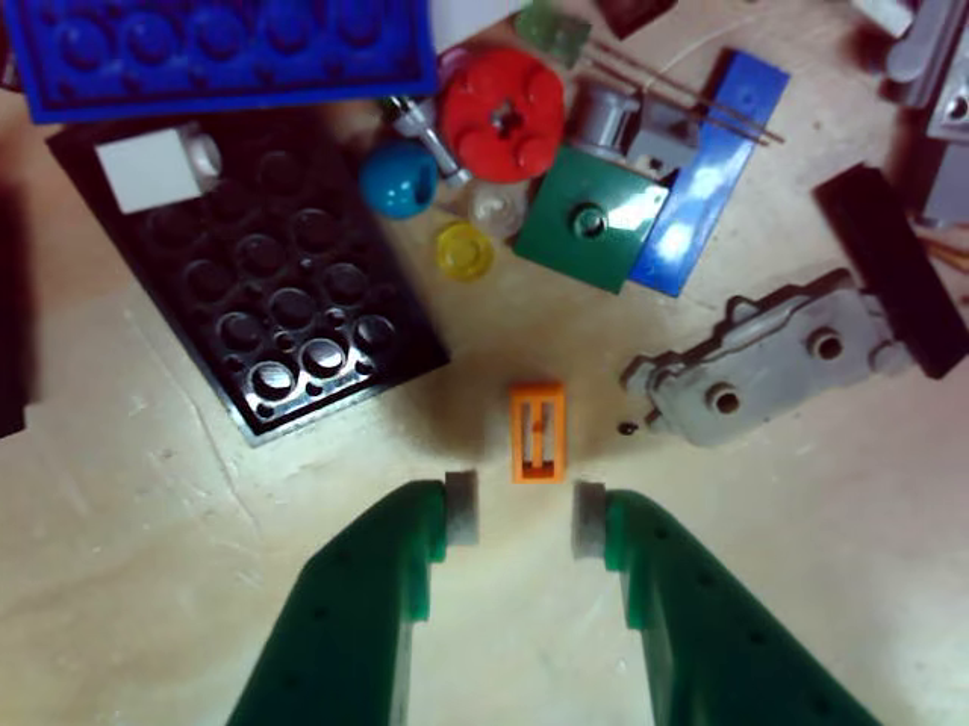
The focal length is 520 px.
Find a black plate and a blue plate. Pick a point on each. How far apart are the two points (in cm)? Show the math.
Black plate: pixel (258, 279), depth: about 10.5 cm
Blue plate: pixel (212, 53), depth: about 8.5 cm
Gap across the image: about 3.3 cm
Depth gap = 10.5 - 8.5 = 2.0 cm
Distance = sqrt(gap across the image^2 + depth gap^2) = sqrt(3.3^2 + 2.0^2) = 3.9 cm
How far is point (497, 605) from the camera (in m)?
0.133
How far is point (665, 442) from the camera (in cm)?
11.6
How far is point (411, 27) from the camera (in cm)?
8.4
